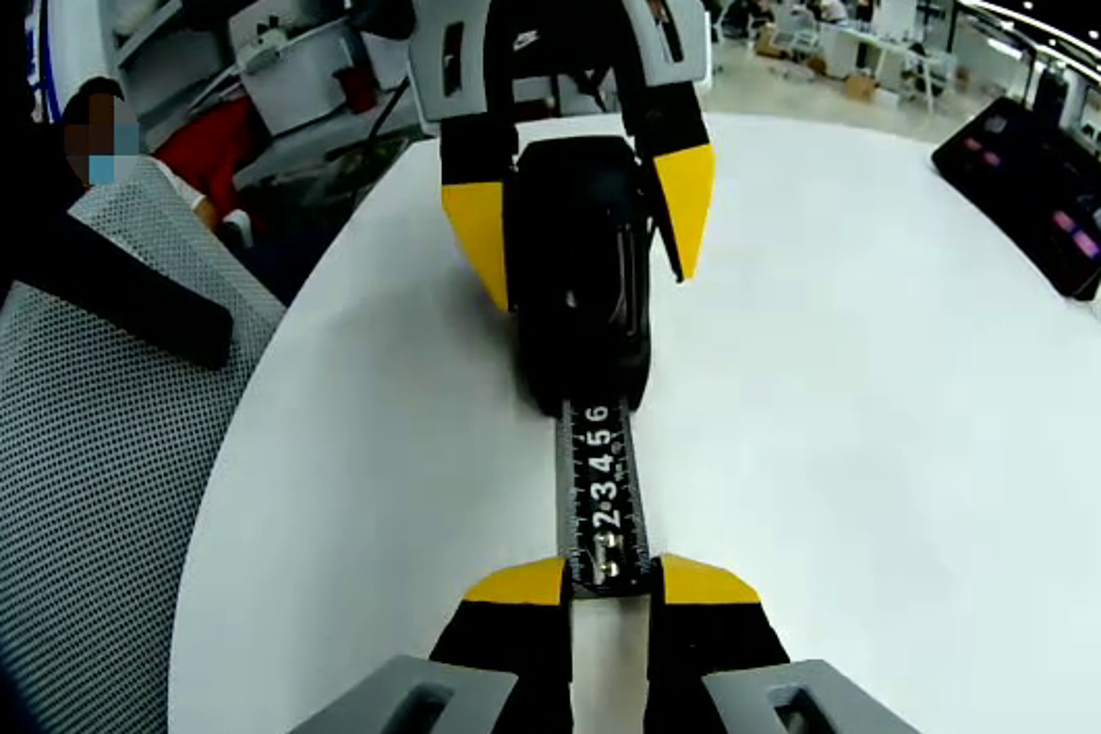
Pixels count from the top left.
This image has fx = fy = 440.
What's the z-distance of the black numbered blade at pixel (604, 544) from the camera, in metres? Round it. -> Approximately 0.12 metres.
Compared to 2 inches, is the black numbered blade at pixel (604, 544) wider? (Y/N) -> N.
